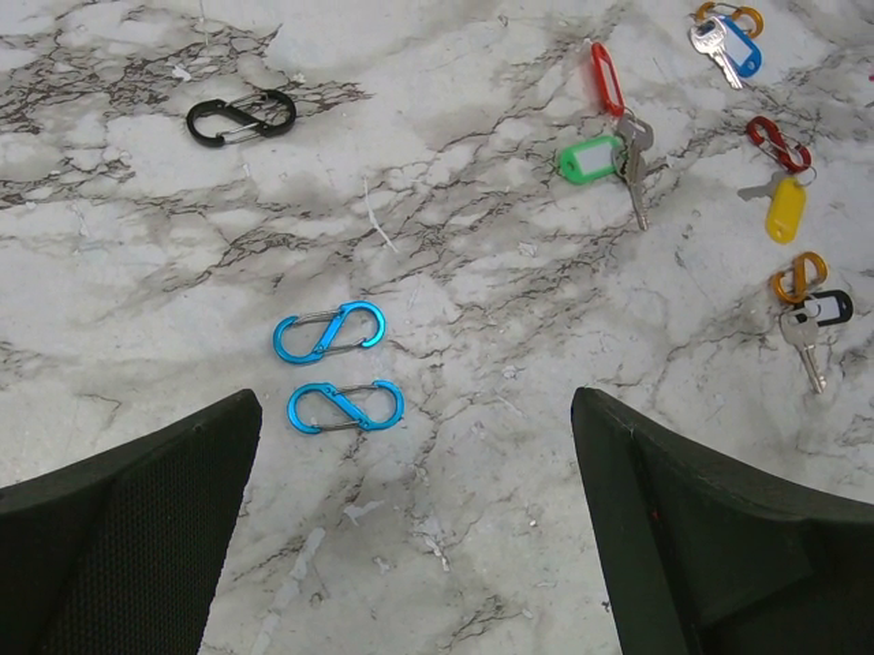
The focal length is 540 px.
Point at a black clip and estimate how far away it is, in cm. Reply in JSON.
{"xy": [232, 109], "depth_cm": 25.4}
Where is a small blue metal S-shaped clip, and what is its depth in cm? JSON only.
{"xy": [335, 319], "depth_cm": 24.7}
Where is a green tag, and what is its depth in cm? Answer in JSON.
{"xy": [583, 163], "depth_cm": 30.8}
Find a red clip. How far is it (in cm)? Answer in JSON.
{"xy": [779, 142], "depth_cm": 35.7}
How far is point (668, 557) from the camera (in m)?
0.089
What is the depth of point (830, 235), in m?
0.359
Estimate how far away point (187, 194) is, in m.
0.245
